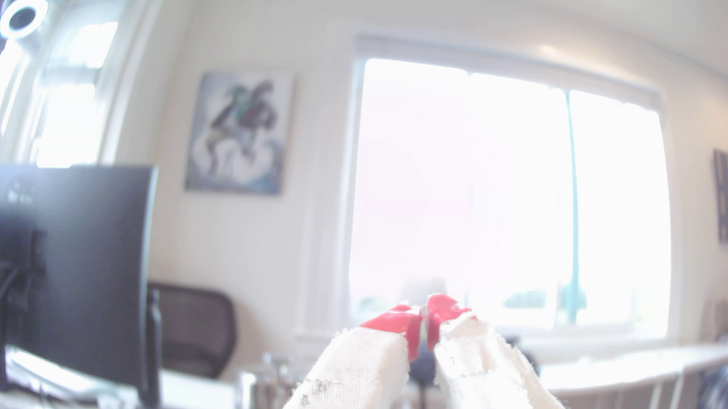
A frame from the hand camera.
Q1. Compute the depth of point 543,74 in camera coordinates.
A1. 1.74 metres.

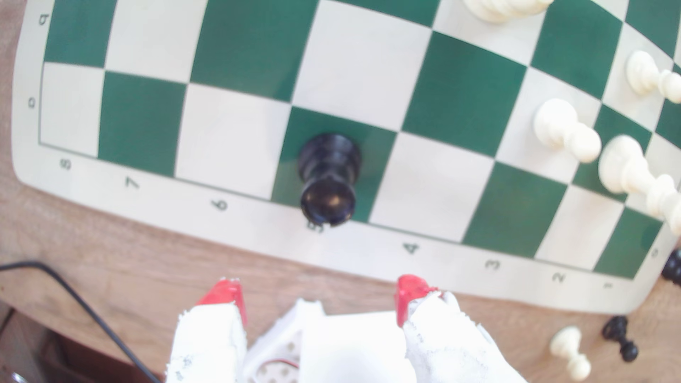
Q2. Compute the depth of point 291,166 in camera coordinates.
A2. 0.15 metres.

